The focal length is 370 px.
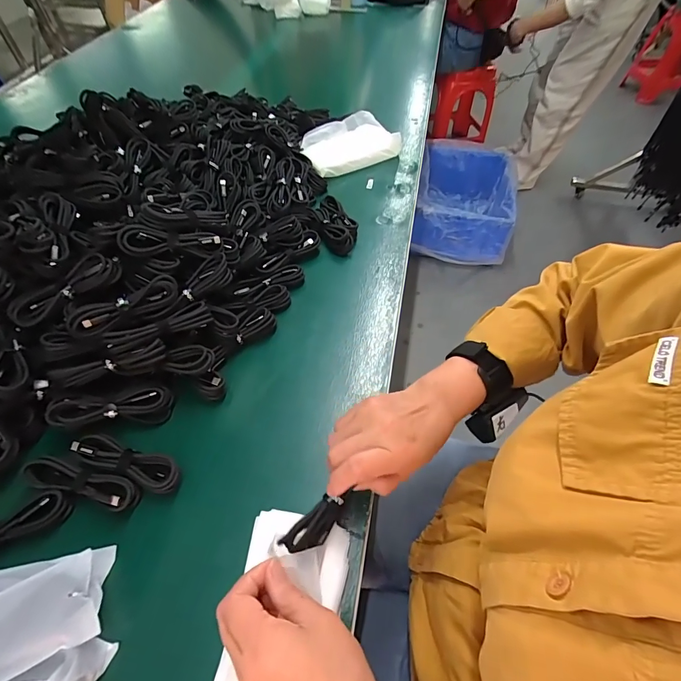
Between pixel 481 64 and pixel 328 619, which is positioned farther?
pixel 481 64

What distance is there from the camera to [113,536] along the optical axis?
35.0 cm

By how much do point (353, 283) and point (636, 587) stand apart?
43.7 cm

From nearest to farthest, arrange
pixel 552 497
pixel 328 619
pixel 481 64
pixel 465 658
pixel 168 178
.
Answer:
1. pixel 552 497
2. pixel 328 619
3. pixel 465 658
4. pixel 168 178
5. pixel 481 64

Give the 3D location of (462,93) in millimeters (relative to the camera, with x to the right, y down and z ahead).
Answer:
(620, -1252, 1901)

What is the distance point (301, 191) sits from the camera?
1.907ft

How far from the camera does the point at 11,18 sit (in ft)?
6.175

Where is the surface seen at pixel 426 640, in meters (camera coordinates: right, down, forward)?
(0.076, 0.265, 0.331)

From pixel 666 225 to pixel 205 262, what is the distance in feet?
6.190

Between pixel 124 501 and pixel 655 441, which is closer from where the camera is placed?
pixel 655 441

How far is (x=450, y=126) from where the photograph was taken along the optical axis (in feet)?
7.549

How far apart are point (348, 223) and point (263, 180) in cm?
15.7

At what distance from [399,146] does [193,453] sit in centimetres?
63.0

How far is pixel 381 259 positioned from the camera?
558mm

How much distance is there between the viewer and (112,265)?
0.408 m

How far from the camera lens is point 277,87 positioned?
1.395 meters

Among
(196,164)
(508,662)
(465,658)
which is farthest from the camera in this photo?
(196,164)

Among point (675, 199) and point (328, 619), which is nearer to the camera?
point (328, 619)

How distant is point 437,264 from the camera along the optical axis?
1.639m

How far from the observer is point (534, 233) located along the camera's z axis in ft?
5.692

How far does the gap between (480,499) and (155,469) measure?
0.327 metres

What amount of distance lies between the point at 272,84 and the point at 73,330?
1.380 m

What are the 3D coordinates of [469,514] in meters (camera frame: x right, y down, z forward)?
(0.127, 0.171, 0.369)
